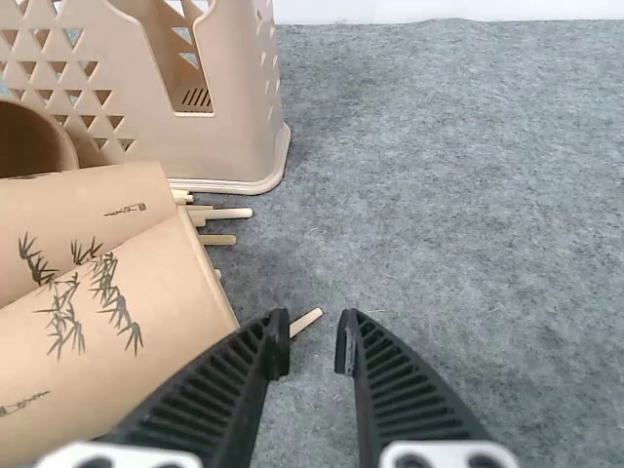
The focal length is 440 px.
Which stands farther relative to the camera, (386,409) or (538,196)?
(538,196)

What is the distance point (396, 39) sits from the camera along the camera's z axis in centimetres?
38.7

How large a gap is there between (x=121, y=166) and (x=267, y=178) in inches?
3.72

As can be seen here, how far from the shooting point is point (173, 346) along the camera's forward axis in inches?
5.62

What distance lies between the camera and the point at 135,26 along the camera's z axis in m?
0.191

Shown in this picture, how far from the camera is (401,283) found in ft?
0.737

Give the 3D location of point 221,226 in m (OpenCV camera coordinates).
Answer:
(-0.058, -0.005, 0.255)

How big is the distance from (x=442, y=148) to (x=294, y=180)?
0.328 ft

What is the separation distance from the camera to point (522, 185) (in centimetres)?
26.5

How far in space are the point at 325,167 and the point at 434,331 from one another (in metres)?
0.128

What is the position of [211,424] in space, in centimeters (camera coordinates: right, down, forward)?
(-2.1, 3.6, 8.3)

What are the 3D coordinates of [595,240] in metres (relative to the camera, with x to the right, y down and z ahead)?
(0.146, 0.003, 0.237)

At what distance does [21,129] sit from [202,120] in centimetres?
9.7

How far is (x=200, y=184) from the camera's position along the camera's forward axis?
26.9 centimetres

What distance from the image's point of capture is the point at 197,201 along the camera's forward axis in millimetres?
269

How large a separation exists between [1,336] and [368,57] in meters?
0.326

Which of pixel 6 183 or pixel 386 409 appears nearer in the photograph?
pixel 386 409

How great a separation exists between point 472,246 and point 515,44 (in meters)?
0.227

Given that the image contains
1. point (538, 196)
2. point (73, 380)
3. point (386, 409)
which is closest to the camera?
point (386, 409)

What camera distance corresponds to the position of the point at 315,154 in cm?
29.2

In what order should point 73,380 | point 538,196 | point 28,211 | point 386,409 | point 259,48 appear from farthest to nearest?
point 538,196 → point 259,48 → point 28,211 → point 73,380 → point 386,409

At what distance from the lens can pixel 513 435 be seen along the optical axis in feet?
0.580

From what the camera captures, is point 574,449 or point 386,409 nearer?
point 386,409
